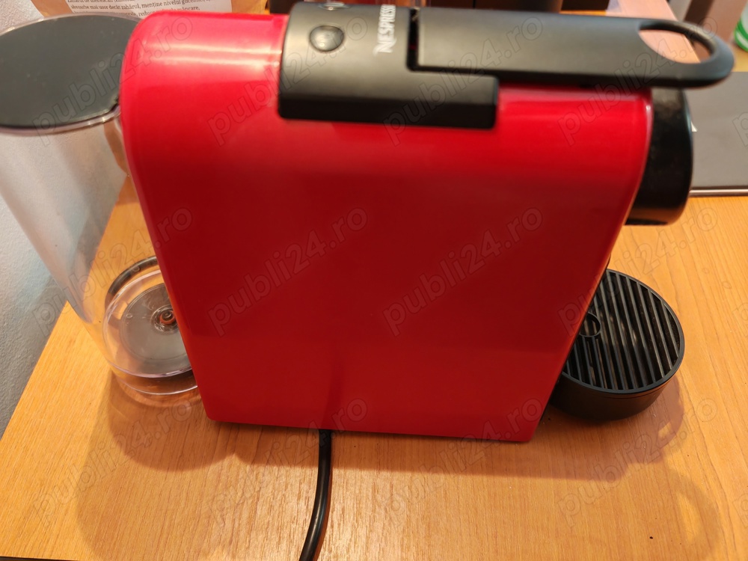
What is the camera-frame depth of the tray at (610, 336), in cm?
32.3
